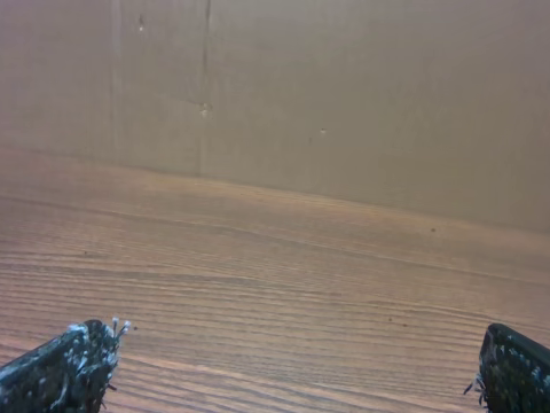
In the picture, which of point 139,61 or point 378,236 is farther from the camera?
point 139,61

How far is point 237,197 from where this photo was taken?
0.58m

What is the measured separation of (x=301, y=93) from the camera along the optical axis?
0.57m

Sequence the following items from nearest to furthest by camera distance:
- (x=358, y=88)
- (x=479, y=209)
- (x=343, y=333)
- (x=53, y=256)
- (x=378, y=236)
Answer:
1. (x=343, y=333)
2. (x=53, y=256)
3. (x=378, y=236)
4. (x=358, y=88)
5. (x=479, y=209)

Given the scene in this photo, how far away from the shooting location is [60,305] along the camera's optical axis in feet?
1.14

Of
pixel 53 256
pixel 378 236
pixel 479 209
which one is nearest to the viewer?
pixel 53 256

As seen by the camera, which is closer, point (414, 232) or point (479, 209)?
point (414, 232)

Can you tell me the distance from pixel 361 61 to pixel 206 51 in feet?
0.76

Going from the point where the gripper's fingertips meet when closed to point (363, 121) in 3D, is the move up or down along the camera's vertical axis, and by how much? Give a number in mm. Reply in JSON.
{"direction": "up", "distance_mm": 169}

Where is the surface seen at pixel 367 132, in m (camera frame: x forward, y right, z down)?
(0.583, 0.148, -0.118)

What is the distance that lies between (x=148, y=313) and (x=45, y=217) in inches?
8.87

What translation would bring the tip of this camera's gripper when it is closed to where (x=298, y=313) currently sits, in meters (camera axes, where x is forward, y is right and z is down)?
(0.272, 0.017, 0.071)

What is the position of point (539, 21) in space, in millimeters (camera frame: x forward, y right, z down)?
(493, 373, -261)

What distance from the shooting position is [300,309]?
37.4cm

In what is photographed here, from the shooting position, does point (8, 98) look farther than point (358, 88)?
Yes

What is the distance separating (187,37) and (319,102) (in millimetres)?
218

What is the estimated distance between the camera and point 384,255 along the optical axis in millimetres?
481

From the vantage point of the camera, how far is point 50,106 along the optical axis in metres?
0.62

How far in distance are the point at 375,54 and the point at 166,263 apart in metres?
0.41

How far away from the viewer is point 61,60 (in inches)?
23.33

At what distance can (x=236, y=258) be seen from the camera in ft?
1.45

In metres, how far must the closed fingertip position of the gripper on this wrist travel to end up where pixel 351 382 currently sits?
0.24

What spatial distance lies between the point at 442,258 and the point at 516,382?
450 millimetres

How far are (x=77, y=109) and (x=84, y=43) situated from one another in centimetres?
10.5

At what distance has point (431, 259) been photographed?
0.48m

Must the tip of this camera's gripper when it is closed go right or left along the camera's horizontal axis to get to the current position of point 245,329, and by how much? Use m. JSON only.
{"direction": "left", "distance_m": 0.033}

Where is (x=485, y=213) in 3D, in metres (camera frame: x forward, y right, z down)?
(0.613, 0.362, 0.013)
